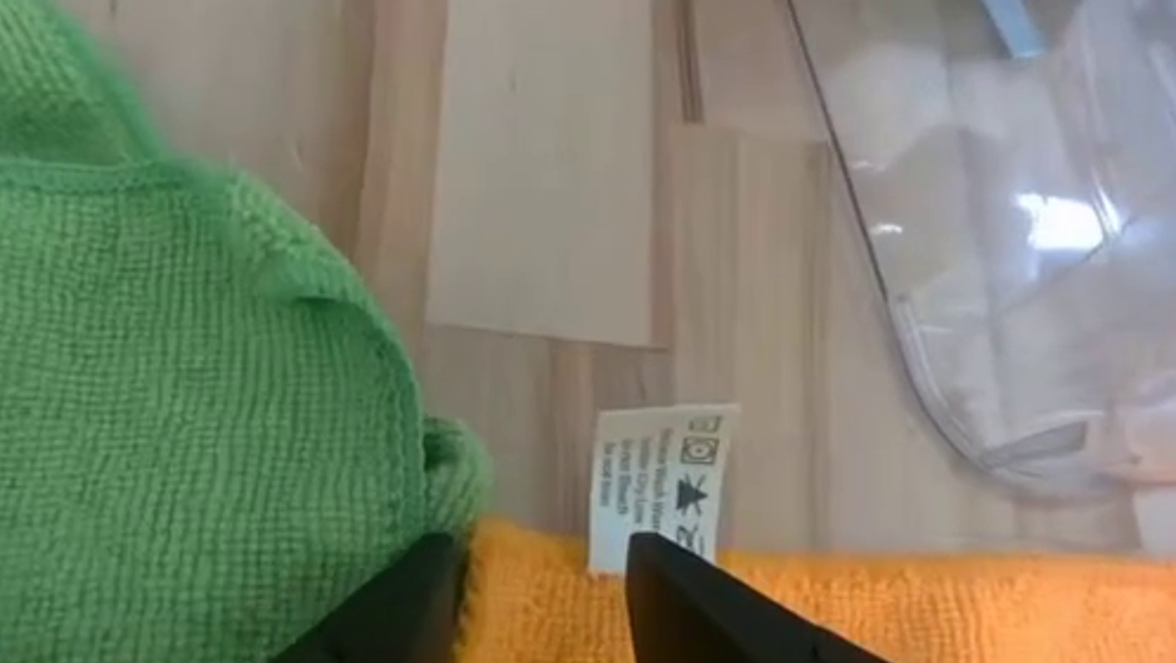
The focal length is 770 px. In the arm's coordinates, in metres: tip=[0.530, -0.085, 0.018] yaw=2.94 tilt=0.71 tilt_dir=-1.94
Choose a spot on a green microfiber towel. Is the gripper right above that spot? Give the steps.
Green microfiber towel: at (88, 451)
Where the gripper would land: (530, 576)
Gap right in the image ≈ -0.065 m
Gap up in the image ≈ 0.014 m
Image right, in the arm's axes = (cos(yaw), sin(yaw)) = (cos(2.94), sin(2.94)) = (-0.980, 0.200)
Image up, in the arm's axes = (-sin(yaw), cos(yaw)) = (-0.200, -0.980)
Move = gap right × image right + gap up × image up = -0.065 × (-0.980, 0.200) + 0.014 × (-0.200, -0.980) = (0.061, -0.027) m
Target = tip + move = (0.530, -0.085) + (0.061, -0.027) = (0.591, -0.112) m
Distance to move = √(0.061² + (-0.027)²) = 0.067 m
Lined up (within 0.02 m)? 0.067 ≥ 0.02, so no
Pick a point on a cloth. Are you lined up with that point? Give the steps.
Cloth: at (1065, 638)
Where the gripper would land: (530, 576)
Gap right in the image ≈ 0.096 m
Gap up in the image ≈ -0.009 m
Image right, in the arm's axes = (cos(yaw), sin(yaw)) = (cos(2.94), sin(2.94)) = (-0.980, 0.200)
Image up, in the arm's axes = (-sin(yaw), cos(yaw)) = (-0.200, -0.980)
Move = gap right × image right + gap up × image up = 0.096 × (-0.980, 0.200) + (-0.009) × (-0.200, -0.980) = (-0.092, 0.028) m
Target = tip + move = (0.530, -0.085) + (-0.092, 0.028) = (0.438, -0.057) m
Distance to move = √((-0.092)² + 0.028²) = 0.096 m
Lined up (within 0.02 m)? 0.096 ≥ 0.02, so no
